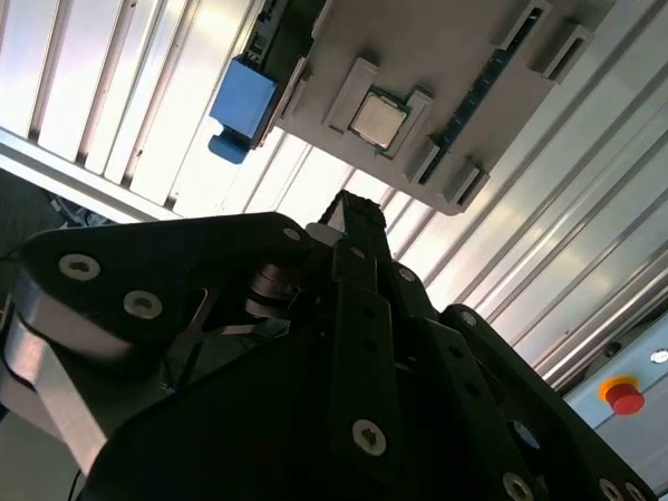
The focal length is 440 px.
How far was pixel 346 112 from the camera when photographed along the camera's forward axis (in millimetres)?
327

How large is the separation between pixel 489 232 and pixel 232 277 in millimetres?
330

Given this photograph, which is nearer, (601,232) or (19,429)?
(601,232)

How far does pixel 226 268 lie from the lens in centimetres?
10.0

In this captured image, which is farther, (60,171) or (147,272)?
(60,171)

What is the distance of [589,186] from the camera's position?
36.9cm

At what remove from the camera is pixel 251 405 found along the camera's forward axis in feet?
0.234

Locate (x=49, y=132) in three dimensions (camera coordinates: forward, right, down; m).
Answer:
(0.353, -0.233, -0.097)

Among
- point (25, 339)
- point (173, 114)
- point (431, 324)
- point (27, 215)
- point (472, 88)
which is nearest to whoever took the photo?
point (25, 339)

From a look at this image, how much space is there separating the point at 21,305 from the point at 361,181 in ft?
1.032

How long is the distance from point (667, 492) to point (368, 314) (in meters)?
0.631

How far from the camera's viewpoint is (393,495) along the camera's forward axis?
0.068 metres

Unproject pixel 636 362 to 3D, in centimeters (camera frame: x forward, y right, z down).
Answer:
(41.1, 28.0, 10.3)

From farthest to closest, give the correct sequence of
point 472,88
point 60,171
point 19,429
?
point 19,429 > point 60,171 > point 472,88

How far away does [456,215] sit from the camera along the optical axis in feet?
1.264

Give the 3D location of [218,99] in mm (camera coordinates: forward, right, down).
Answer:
(184, -49, -63)

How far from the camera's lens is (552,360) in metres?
0.463

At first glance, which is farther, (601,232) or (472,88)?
(601,232)

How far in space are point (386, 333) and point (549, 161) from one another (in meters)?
0.324

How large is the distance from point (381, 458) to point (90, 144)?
0.380 meters

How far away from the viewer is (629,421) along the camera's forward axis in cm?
45.6

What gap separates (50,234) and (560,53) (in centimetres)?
32.0

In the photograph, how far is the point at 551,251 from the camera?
0.400 metres
